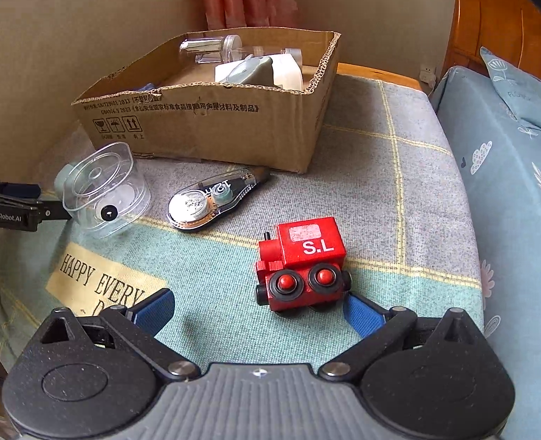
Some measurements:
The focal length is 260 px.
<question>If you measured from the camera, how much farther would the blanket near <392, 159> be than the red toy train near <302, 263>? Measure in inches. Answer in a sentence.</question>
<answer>That's about 3.6 inches.</answer>
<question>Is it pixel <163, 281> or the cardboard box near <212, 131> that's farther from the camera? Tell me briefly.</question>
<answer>Probably the cardboard box near <212, 131>.</answer>
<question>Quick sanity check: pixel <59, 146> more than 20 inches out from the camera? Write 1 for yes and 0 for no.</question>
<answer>0</answer>
